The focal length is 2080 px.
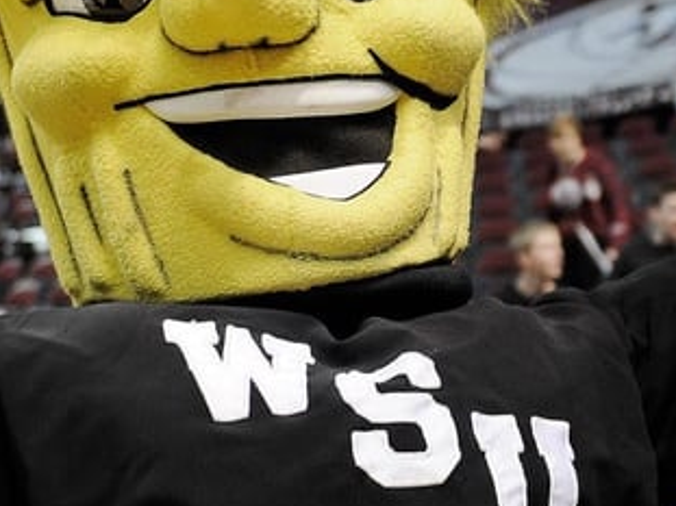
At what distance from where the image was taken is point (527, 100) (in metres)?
15.1

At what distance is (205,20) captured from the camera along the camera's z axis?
1.82 metres

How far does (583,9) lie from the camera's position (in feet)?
51.8

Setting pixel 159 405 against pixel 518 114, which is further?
pixel 518 114

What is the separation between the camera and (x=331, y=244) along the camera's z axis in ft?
5.98

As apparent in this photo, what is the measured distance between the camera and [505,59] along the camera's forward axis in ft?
50.7

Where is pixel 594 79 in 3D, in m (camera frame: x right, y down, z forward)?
(1.82, -1.24, 14.77)

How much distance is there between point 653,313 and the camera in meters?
2.00

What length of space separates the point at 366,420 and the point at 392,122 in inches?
13.0

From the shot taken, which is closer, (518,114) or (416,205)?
(416,205)

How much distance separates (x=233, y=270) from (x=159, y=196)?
101 millimetres

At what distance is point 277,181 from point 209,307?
0.13 m

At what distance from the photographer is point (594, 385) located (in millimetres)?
1876

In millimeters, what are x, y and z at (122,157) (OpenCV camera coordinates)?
(-197, -87, 1905)

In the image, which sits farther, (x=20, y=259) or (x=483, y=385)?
(x=20, y=259)

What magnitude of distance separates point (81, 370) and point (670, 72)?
41.8 feet

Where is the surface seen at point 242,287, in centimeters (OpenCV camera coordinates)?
(-8, 3, 185)

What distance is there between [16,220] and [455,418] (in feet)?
47.8

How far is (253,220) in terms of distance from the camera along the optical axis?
1827 mm

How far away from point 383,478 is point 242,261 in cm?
25

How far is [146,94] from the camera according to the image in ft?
6.20
